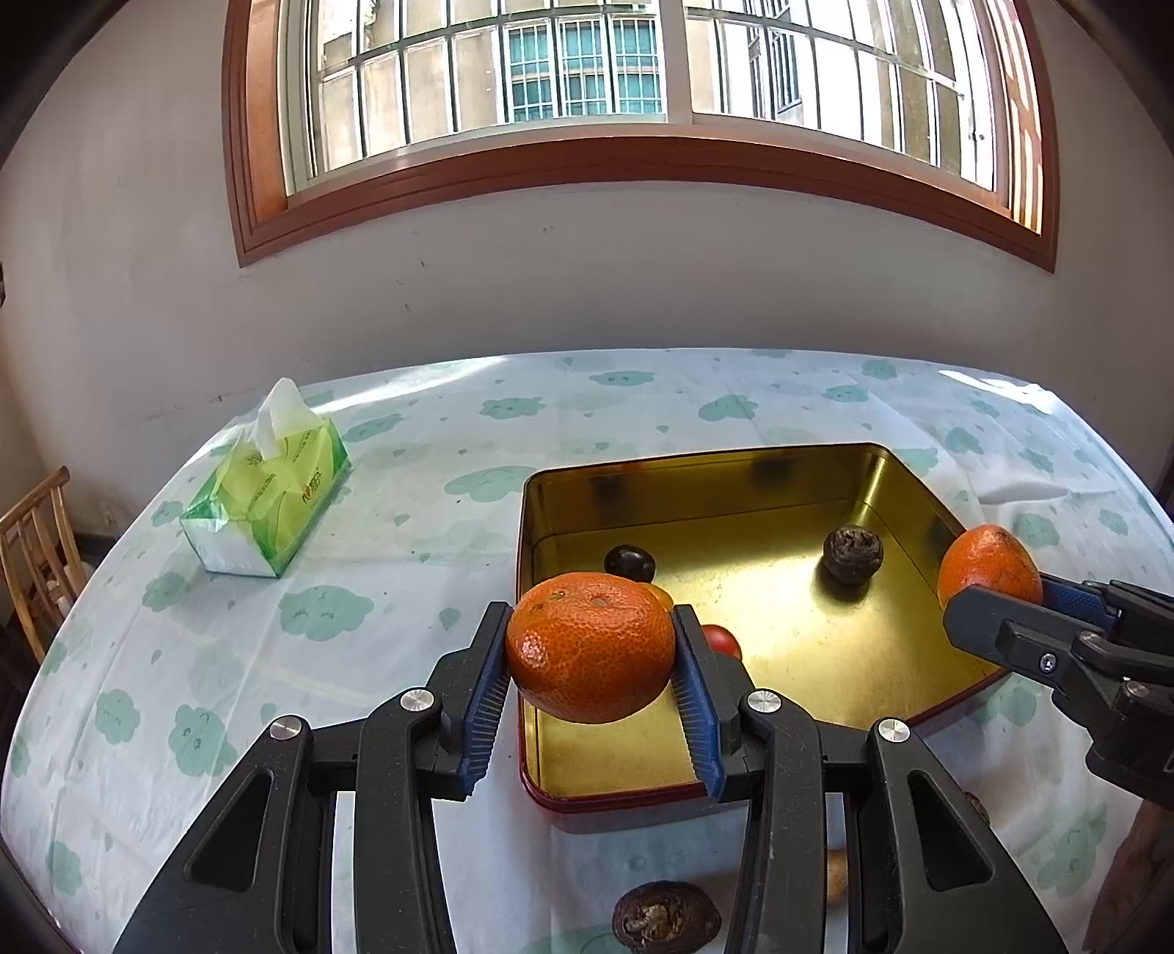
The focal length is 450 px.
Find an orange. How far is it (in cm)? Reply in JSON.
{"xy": [588, 641], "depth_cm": 9.4}
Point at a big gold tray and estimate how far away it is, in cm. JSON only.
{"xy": [735, 528], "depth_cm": 27.3}
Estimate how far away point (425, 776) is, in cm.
6.4
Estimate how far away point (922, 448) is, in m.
0.325
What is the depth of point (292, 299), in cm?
59.6
